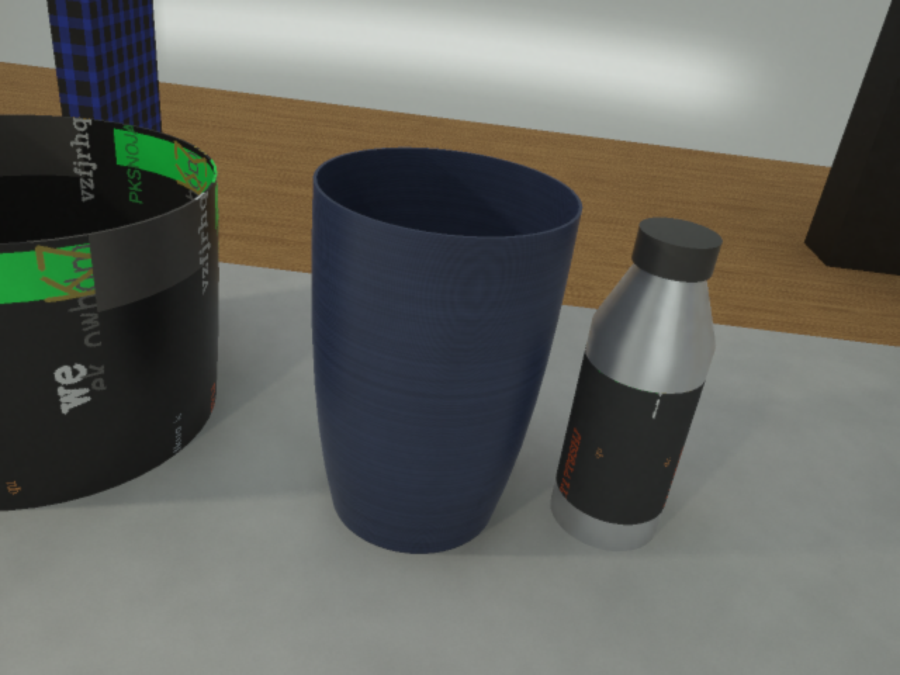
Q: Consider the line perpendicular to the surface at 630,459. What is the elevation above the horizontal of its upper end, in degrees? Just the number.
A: 0
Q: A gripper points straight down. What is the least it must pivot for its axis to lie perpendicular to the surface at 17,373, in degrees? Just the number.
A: 88
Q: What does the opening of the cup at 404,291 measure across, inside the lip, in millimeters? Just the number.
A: 93
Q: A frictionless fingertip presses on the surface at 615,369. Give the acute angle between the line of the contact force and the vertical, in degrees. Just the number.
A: 90
